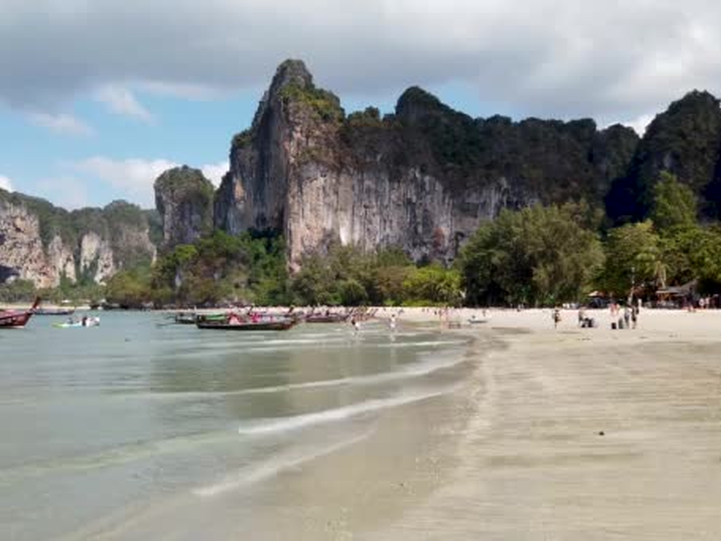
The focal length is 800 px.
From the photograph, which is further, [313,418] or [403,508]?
[313,418]

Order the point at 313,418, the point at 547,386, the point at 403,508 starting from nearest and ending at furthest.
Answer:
the point at 403,508 → the point at 313,418 → the point at 547,386

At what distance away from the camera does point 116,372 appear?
30703 mm

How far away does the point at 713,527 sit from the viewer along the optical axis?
6.98m

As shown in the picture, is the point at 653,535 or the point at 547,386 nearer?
the point at 653,535

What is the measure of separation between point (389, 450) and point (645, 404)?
603 centimetres

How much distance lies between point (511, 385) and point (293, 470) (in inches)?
439

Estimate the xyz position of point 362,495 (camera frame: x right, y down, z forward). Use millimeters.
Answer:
(27, 2591, 9149)

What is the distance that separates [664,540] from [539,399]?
36.0ft

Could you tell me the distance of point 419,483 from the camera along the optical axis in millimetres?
9617

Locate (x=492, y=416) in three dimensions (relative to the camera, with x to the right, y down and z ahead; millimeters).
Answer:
(2511, 2784, 15166)

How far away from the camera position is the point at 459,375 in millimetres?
25314

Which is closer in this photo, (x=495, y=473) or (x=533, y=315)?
(x=495, y=473)

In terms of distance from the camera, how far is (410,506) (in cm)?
844

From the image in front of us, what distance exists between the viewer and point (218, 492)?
976cm

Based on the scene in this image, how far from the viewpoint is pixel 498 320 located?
76636mm

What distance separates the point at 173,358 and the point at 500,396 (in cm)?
2284

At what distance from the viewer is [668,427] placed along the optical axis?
12525mm

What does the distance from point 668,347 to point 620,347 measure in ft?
7.19

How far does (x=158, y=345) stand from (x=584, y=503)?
45921 millimetres

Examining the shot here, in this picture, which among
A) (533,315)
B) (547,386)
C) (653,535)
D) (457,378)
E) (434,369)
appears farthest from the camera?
(533,315)

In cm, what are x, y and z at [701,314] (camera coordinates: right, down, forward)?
(2527, 323, 5929)

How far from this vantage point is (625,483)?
8.88m
